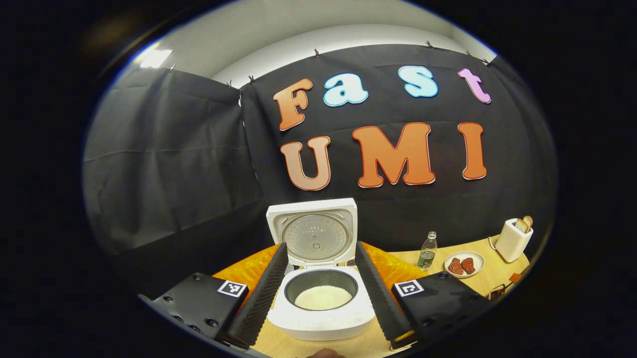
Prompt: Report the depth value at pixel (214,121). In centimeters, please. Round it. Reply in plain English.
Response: Roughly 81 cm from the viewpoint.

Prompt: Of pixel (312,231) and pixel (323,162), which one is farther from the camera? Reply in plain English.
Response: Pixel (323,162) is further away.

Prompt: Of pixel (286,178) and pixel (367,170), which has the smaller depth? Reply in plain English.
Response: The nearer one is pixel (367,170).

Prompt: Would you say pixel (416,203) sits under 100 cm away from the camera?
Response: Yes.

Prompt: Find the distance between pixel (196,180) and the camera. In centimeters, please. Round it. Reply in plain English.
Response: 62 cm or so.

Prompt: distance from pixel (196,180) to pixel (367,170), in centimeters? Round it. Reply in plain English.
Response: About 84 cm, straight-line.

